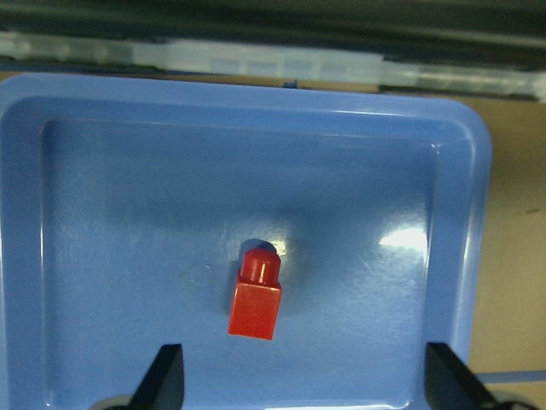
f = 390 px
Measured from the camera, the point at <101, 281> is 28.4 centimeters away.
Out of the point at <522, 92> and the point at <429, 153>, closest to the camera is the point at <522, 92>.
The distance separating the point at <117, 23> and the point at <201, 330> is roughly 23.7 centimeters.
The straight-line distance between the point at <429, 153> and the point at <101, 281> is 25.8 centimeters.
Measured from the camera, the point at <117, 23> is 10.6 centimeters away.
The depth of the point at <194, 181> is 28.1 centimeters.
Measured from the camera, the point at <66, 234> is 27.8 centimeters away.
